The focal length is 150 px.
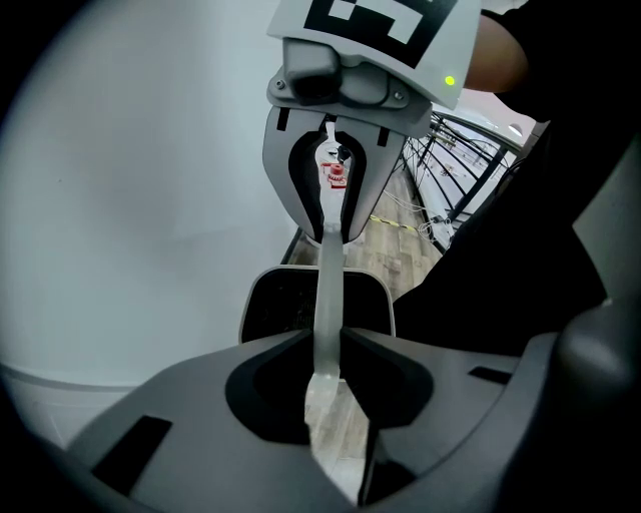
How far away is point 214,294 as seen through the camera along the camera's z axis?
1.059 ft

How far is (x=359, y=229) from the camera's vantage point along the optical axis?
0.414 ft

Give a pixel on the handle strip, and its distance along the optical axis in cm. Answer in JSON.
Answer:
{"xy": [330, 286], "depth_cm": 11.3}

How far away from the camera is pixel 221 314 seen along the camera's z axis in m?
0.369

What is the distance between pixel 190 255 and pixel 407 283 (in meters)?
1.094

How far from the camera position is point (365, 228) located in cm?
113.9

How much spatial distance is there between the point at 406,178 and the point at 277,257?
2040mm

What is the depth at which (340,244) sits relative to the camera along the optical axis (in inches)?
5.09

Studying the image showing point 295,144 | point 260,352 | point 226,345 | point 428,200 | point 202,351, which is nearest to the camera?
point 260,352

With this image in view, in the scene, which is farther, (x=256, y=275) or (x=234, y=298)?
(x=256, y=275)

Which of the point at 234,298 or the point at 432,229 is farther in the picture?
the point at 432,229

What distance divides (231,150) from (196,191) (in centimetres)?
11.2

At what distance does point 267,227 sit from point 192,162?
0.349 m

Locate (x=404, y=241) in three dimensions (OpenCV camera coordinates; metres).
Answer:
(0.658, -0.117, 1.128)

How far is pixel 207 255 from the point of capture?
0.896 feet

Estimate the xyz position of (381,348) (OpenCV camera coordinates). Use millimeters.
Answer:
(27, 43, 62)

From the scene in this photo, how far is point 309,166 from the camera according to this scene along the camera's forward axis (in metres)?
0.119

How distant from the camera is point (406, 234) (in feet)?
3.858

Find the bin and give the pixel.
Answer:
[291, 306]
